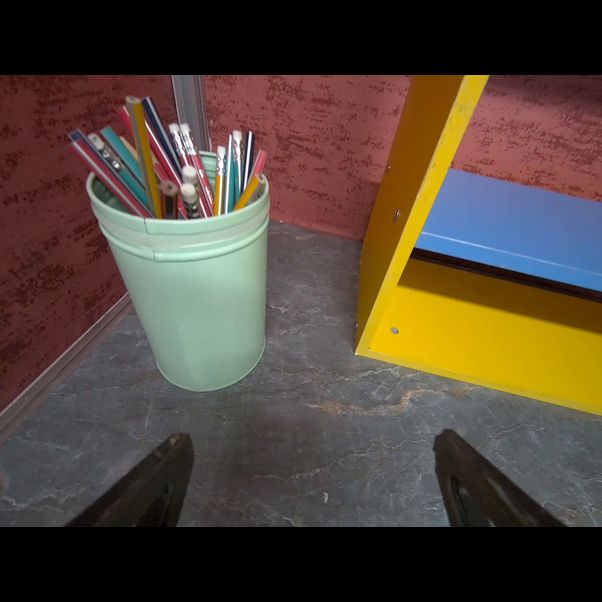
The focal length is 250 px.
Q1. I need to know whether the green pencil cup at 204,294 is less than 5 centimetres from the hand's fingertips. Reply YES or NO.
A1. NO

